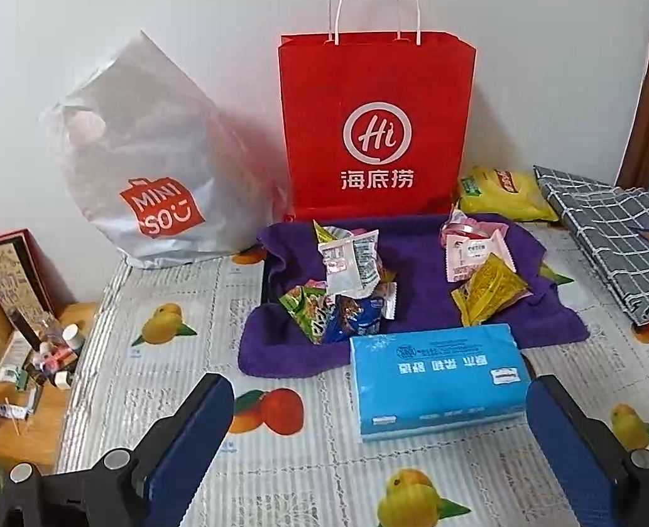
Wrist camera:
[INFO] pixel (318, 336) depth (from camera): 0.389m
[INFO] pixel (137, 252) ↔ pixel (288, 426) distance: 0.322m
[INFO] pixel (318, 336)–pixel (480, 179) distance: 0.362m
[INFO] pixel (137, 252) depth from viewpoint: 0.494m
[INFO] far object pixel (98, 454) vs pixel (480, 179): Pixel (480, 179)
[INFO] pixel (408, 84) vs pixel (288, 426) farther: Pixel (408, 84)
